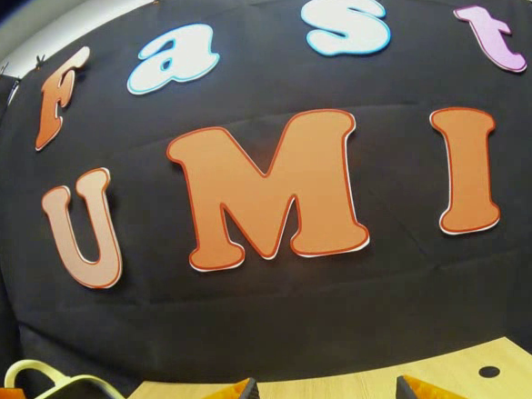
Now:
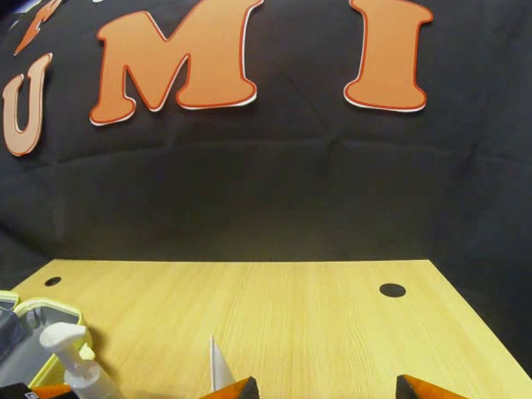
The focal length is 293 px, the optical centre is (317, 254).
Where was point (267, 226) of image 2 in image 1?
[382, 344]
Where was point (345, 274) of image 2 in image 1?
[446, 367]
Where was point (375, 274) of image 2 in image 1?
[470, 362]
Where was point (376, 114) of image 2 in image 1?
[465, 237]
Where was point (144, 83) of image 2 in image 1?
[249, 226]
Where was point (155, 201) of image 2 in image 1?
[272, 337]
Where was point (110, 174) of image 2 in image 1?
[218, 314]
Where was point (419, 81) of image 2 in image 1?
[493, 196]
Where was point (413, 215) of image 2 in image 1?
[495, 308]
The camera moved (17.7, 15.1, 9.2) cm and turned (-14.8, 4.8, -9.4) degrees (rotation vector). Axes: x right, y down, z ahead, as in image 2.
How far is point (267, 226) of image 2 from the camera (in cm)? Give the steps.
Match in image 1: (382, 344)
Lens distortion: too large to triangulate
Depth by eye ≈ 61.5 cm
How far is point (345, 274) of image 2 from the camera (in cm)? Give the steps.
Match in image 1: (446, 367)
Lens distortion: too large to triangulate
Depth by eye ≈ 62.4 cm
